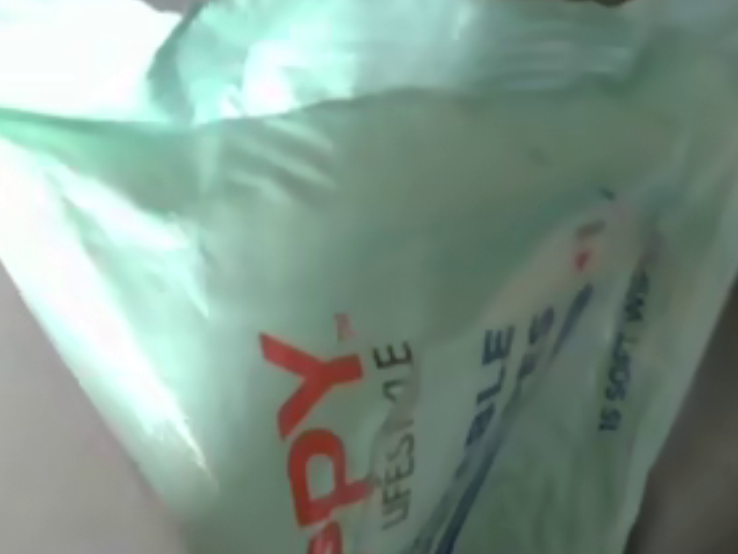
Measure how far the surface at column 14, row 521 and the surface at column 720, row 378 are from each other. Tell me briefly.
Approximately 12.3 cm.
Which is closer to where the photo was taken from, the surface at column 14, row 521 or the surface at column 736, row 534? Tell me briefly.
The surface at column 14, row 521, I think.
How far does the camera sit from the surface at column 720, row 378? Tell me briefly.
15.3 cm or so.
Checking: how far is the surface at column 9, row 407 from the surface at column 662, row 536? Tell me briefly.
Close to 11.9 cm.
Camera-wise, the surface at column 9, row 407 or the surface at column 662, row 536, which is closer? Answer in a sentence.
The nearer one is the surface at column 9, row 407.
